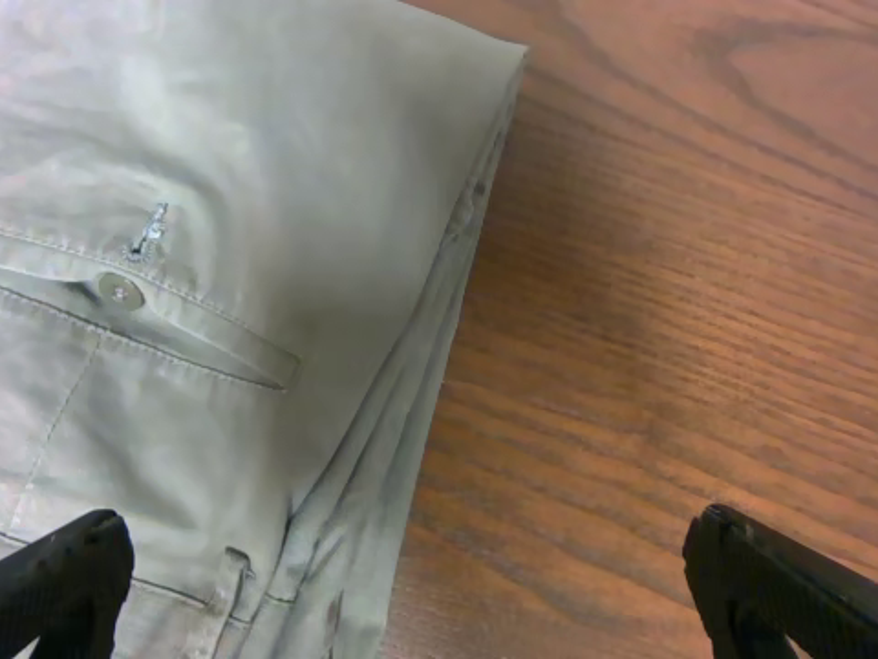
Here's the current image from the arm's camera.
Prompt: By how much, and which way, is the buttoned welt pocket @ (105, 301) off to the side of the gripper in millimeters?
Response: 99 millimetres to the left

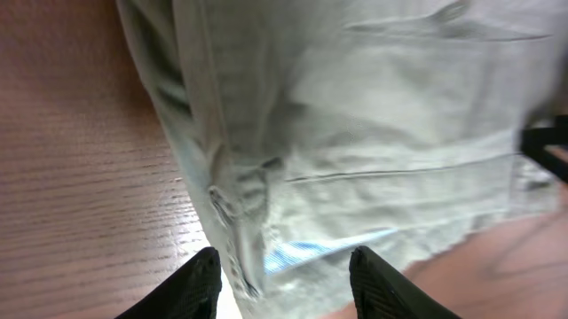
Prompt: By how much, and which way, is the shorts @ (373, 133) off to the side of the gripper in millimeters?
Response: 50 millimetres to the right

